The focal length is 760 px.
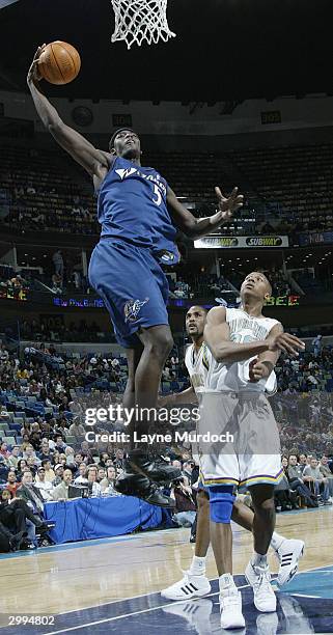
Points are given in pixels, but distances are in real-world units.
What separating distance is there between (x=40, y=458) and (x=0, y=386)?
4.85 meters

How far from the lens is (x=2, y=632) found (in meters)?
5.00

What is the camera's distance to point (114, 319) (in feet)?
13.3

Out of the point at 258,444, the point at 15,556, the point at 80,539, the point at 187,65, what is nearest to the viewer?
the point at 258,444

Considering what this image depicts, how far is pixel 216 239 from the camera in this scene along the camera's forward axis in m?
29.2

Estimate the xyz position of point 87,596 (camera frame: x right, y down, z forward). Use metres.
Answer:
(-0.67, 2.35, 6.38)

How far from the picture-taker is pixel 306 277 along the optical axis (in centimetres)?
3136

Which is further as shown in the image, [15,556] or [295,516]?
[295,516]

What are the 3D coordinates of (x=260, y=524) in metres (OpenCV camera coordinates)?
(0.69, 1.51, 5.50)

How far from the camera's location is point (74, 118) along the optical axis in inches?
1262

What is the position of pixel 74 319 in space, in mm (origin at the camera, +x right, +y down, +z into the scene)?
(-3583, 60, 29344)

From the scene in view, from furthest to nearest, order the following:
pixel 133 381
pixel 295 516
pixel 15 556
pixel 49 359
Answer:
pixel 49 359 > pixel 295 516 > pixel 15 556 > pixel 133 381

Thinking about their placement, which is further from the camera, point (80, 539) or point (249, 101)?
point (249, 101)

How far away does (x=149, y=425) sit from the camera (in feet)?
13.2

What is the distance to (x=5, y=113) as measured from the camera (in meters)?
30.3

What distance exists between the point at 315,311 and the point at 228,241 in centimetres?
487

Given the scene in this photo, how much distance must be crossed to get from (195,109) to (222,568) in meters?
30.8

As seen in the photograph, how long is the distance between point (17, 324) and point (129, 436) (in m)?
19.2

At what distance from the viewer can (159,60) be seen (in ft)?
94.7

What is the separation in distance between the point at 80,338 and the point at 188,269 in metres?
8.04

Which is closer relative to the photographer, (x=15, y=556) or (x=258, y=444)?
(x=258, y=444)

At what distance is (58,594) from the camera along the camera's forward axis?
651 cm

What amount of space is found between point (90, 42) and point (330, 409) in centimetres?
1645
